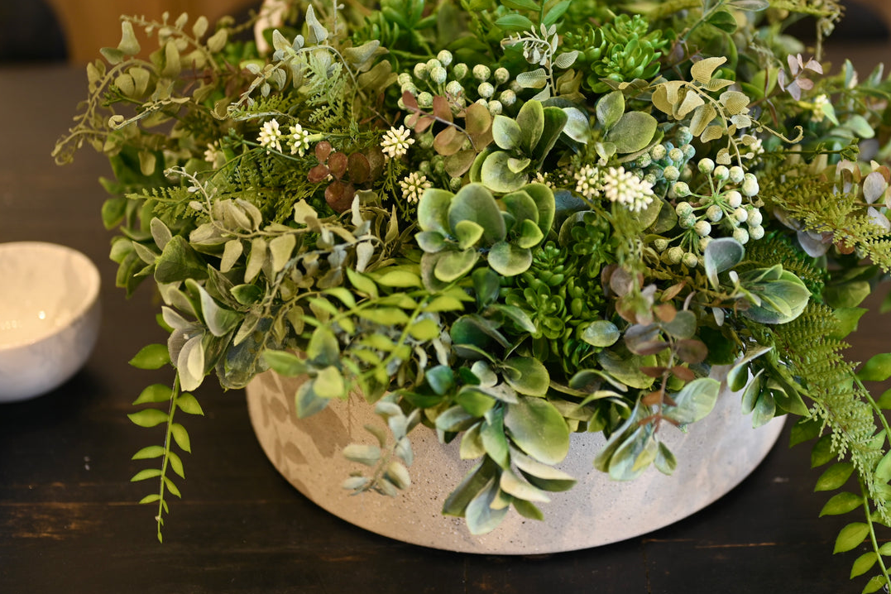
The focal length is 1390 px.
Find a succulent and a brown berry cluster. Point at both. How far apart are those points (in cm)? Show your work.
Succulent: pixel (481, 230), depth ≈ 68.6 cm
Brown berry cluster: pixel (344, 173), depth ≈ 75.3 cm
Difference across the image ≈ 8.3 cm
Depth difference = 75.3 − 68.6 = 6.7 cm
Distance = √(difference across the image² + depth difference²) = √(8.3² + 6.7²) = 10.7 cm
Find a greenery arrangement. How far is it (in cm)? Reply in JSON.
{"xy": [528, 208], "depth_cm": 70.4}
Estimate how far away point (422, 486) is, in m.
0.768
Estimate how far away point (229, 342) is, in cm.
74.3
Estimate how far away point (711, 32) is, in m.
0.831
